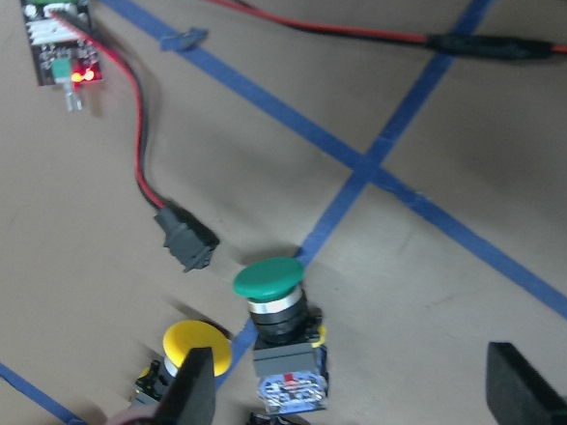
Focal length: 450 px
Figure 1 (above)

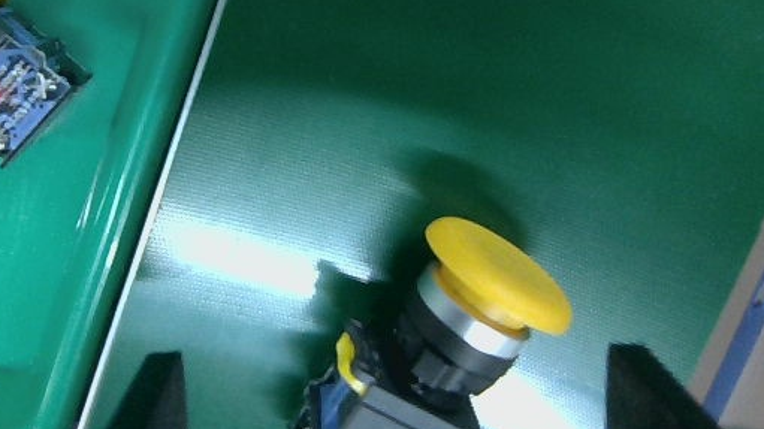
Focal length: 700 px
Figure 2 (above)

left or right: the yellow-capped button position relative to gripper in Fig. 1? Left
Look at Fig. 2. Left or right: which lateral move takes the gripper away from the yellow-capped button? Left
